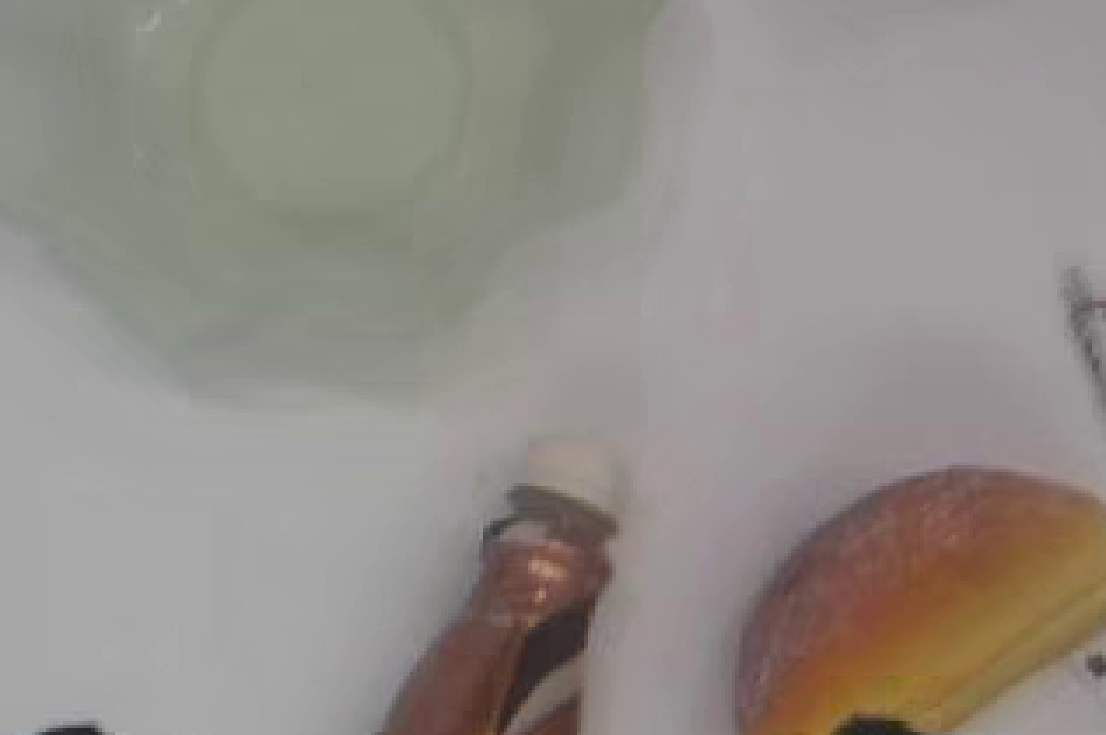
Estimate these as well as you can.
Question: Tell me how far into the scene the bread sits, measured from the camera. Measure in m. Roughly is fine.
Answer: 0.44

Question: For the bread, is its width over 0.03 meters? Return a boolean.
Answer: True

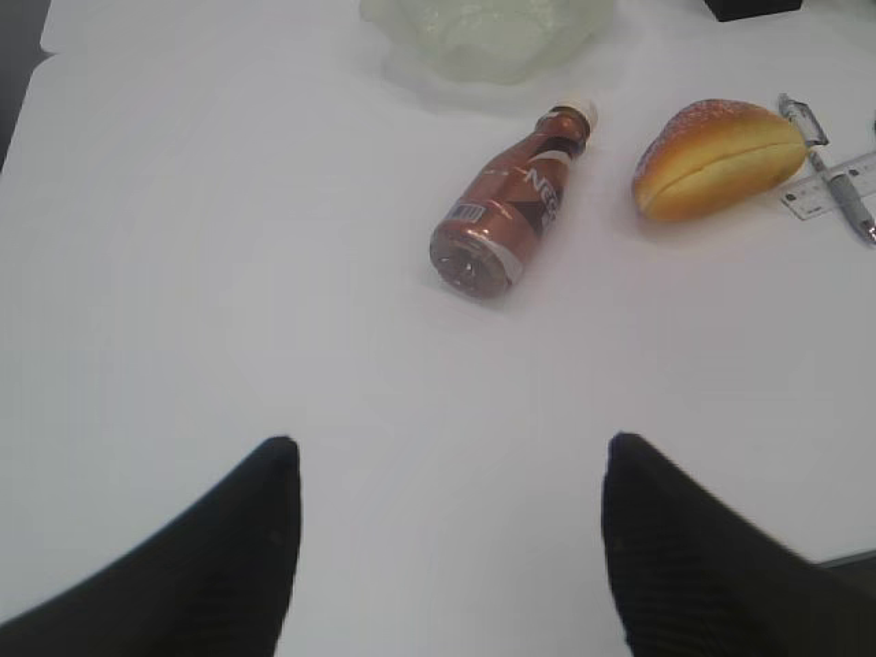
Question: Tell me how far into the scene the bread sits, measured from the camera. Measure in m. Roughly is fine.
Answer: 0.41

